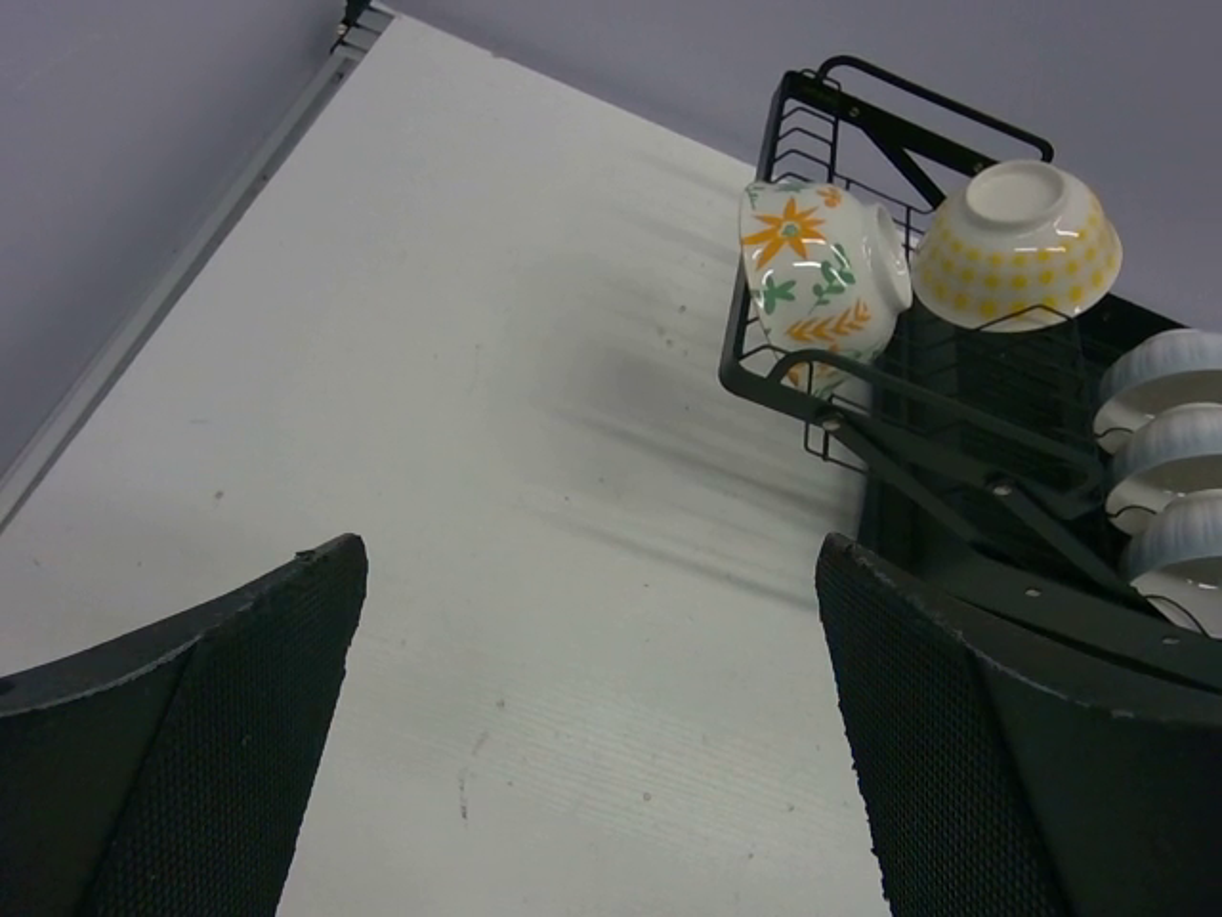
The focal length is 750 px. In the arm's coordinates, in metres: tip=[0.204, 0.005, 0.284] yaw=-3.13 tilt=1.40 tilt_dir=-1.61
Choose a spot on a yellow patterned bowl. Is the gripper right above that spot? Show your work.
Yellow patterned bowl: at (1020, 253)
Where the gripper would land: (446, 789)
Offset right in the image ≈ 0.270 m
Offset up in the image ≈ 0.264 m
Image right, in the arm's axes = (cos(yaw), sin(yaw)) = (cos(-3.13), sin(-3.13)) = (-1.000, -0.012)
Image up, in the arm's axes = (-sin(yaw), cos(yaw)) = (0.012, -1.000)
Move = offset right × image right + offset up × image up = 0.270 × (-1.000, -0.012) + 0.264 × (0.012, -1.000) = (-0.267, -0.267) m
Target = tip + move = (0.204, 0.005) + (-0.267, -0.267) = (-0.063, -0.262) m
Length of the move = √((-0.267)² + (-0.267)²) = 0.378 m
Lined up (within 0.02 m)? 0.378 ≥ 0.02, so no
